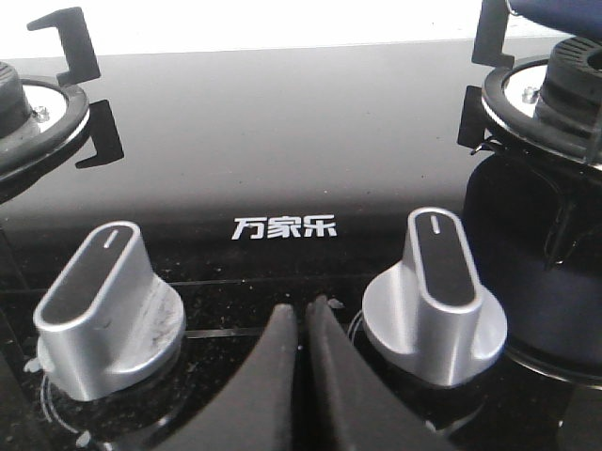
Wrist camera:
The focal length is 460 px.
- the spot at (3, 283) depth from viewpoint: 20.1cm
- the spot at (118, 306) distance from viewpoint: 13.9cm
- viewer distance to the spot at (88, 129): 32.6cm
- the spot at (154, 356)–the spot at (206, 351) distance: 2.8cm
- the spot at (403, 419) camera range: 6.8cm
- camera range to the spot at (214, 382): 15.7cm
- the spot at (154, 356)/the spot at (206, 351) closer to camera: The spot at (154, 356)
